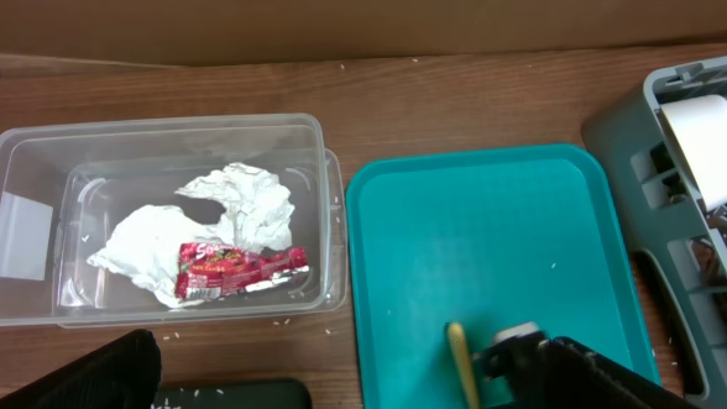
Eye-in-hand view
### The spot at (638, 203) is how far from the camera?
about 0.441 metres

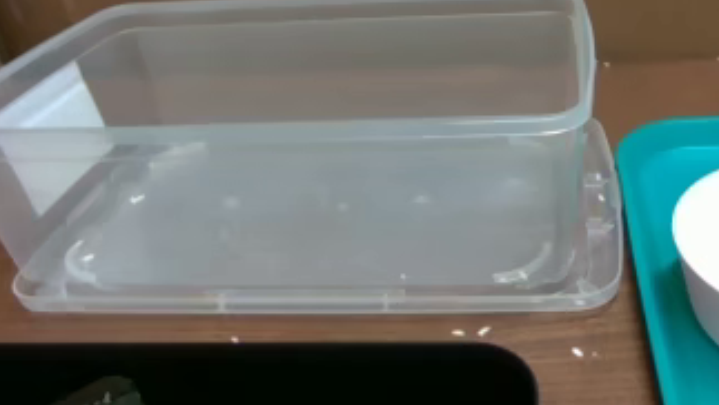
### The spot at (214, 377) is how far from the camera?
about 0.310 metres

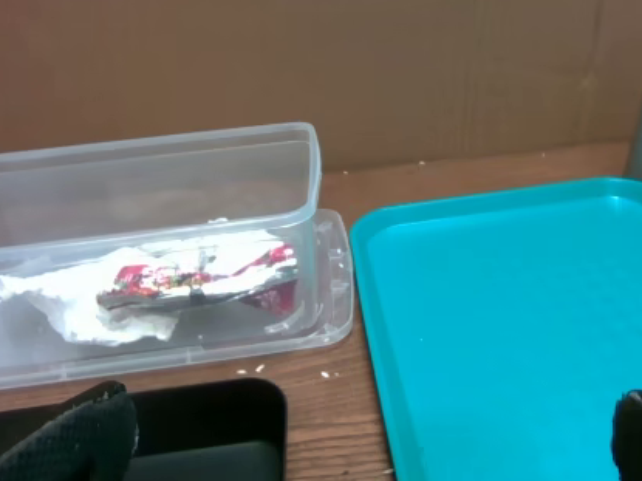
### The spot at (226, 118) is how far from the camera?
about 0.595 metres

